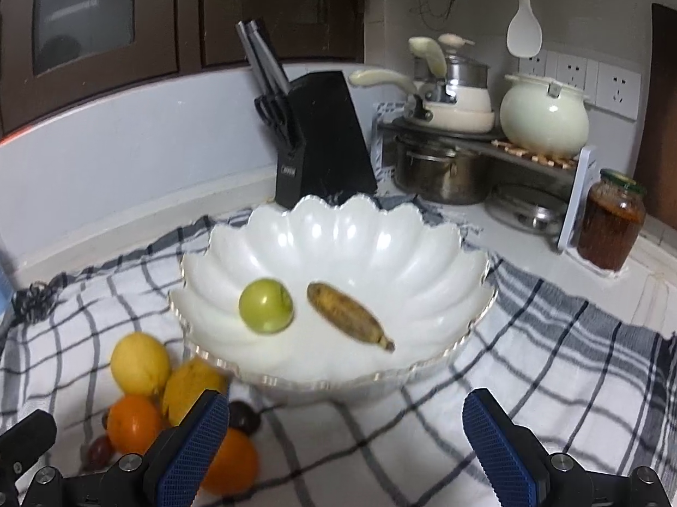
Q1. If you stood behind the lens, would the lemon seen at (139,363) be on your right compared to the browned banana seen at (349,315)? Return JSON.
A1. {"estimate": "no"}

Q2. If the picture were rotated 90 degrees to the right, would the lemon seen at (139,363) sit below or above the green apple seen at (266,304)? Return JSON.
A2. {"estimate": "above"}

